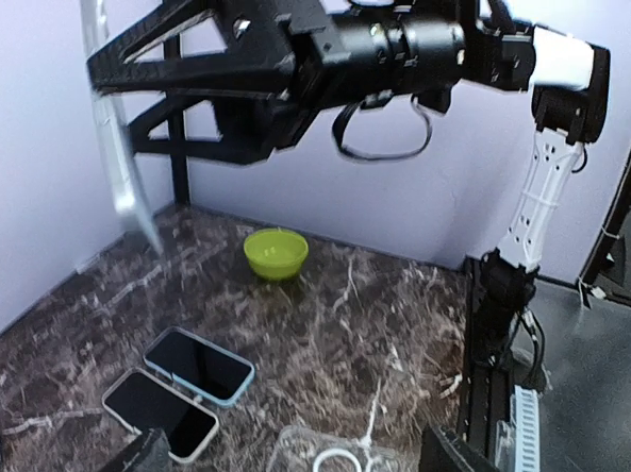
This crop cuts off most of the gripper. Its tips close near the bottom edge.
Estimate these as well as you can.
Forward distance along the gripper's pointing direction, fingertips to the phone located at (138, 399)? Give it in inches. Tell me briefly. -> About 9.7 inches, forward only.
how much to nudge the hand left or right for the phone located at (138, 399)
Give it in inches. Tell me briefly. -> Just about 7.7 inches to the left.
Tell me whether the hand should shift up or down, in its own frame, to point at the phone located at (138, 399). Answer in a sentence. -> You'd move down.
